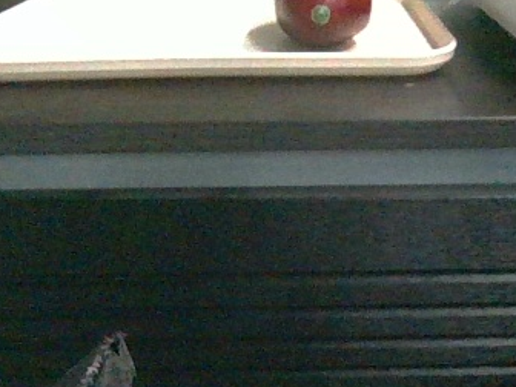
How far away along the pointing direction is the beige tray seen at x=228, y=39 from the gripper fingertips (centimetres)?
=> 36.0 cm
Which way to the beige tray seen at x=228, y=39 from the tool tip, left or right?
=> left
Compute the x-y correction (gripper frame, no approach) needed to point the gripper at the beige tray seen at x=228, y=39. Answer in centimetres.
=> 7.5 cm to the left, 3.7 cm down
